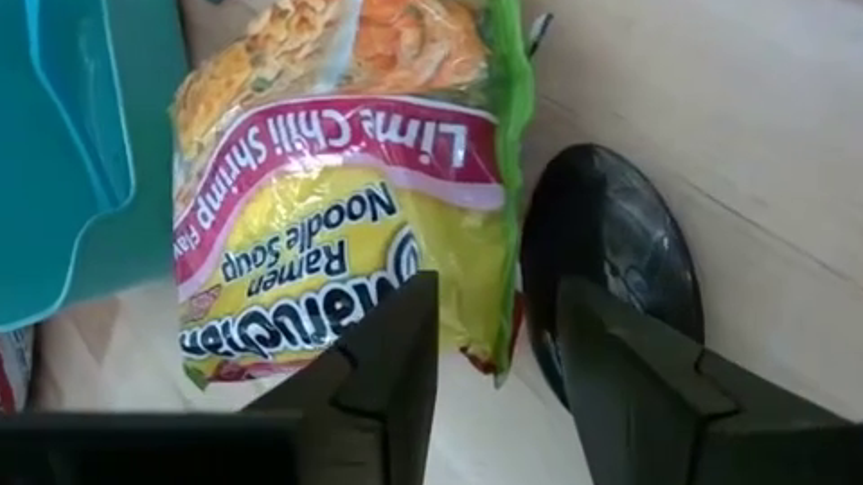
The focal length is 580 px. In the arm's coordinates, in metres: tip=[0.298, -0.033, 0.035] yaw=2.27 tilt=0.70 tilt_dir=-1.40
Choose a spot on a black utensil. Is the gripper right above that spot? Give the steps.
Black utensil: pixel (617, 248)
Spot straight below the gripper: (518, 292)
Gap right in the picture ≈ 0.007 m
Gap up in the picture ≈ 0.006 m
Picture right, in the arm's axes = (cos(yaw), sin(yaw)) = (cos(2.27), sin(2.27)) = (-0.644, 0.765)
Picture up, in the arm's axes = (-sin(yaw), cos(yaw)) = (-0.765, -0.644)
Move = gap right × picture right + gap up × picture up = 0.007 × (-0.644, 0.765) + 0.006 × (-0.765, -0.644) = (-0.009, 0.001) m
New position = tip + move = (0.298, -0.033) + (-0.009, 0.001) = (0.289, -0.032) m
Distance to move = √((-0.009)² + 0.001²) = 0.009 m
Lined up (within 0.02 m)? 0.009 < 0.02, so yes
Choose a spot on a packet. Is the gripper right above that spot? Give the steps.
Packet: pixel (349, 180)
Spot straight below the gripper: (518, 292)
Gap right in the picture ≈ -0.037 m
Gap up in the picture ≈ 0.022 m
Picture right, in the arm's axes = (cos(yaw), sin(yaw)) = (cos(2.27), sin(2.27)) = (-0.644, 0.765)
Picture up, in the arm's axes = (-sin(yaw), cos(yaw)) = (-0.765, -0.644)
Move = gap right × picture right + gap up × picture up = -0.037 × (-0.644, 0.765) + 0.022 × (-0.765, -0.644) = (0.007, -0.042) m
New position = tip + move = (0.298, -0.033) + (0.007, -0.042) = (0.305, -0.075) m
Distance to move = √(0.007² + (-0.042)²) = 0.043 m
Lined up (within 0.02 m)? 0.043 ≥ 0.02, so no
